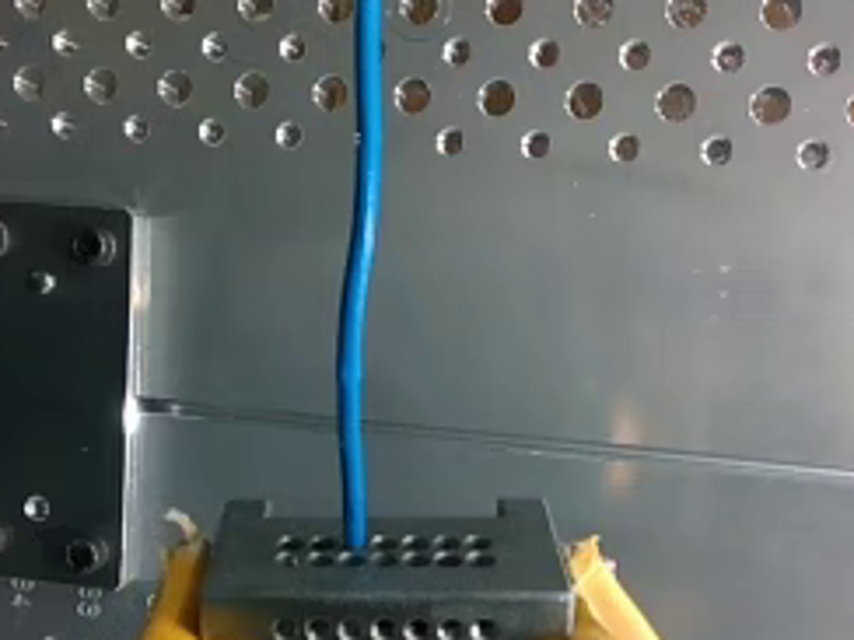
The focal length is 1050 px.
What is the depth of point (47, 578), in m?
0.28
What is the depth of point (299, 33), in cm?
25.3
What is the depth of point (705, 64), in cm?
23.4
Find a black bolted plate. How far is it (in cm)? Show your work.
Pixel: (40, 386)
Endpoints: (35, 577), (46, 203)
Size in pixels = √((46 − 35)² + (577 − 203)²) = 374 px
Actual size ≈ 9.8 cm
Depth = focal length × actual size ÷ size in pixels = 1050 × 9.8 ÷ 374 = 27.5 cm
